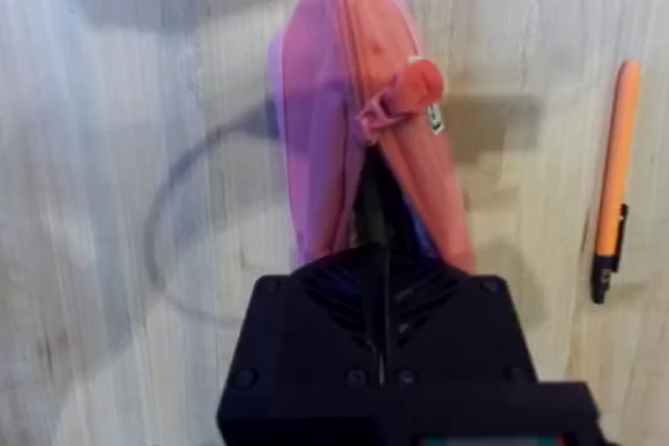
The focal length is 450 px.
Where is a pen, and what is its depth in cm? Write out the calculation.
Position in the image: (615, 174)
Edges: (600, 302), (632, 61)
Size in the image = sqrt((632 - 600)^2 + (302 - 61)^2) = 243 px
Real size ≈ 14.4 cm
Distance from the camera = focal length * real size / size in the image = 450 * 14.4 / 243 = 26.7 cm
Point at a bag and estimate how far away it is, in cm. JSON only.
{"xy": [346, 136], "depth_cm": 18.0}
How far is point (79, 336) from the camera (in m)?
0.285
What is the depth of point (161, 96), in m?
0.248
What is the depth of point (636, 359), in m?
0.307
